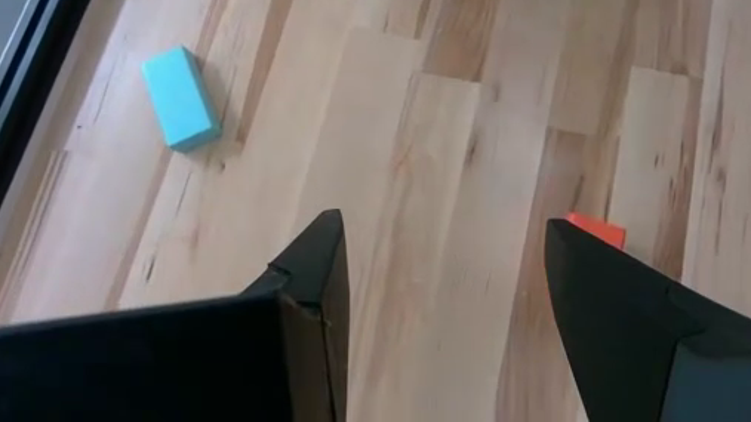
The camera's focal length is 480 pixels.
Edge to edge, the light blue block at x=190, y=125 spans 3.1 cm.
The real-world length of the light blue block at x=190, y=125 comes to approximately 6.3 cm.
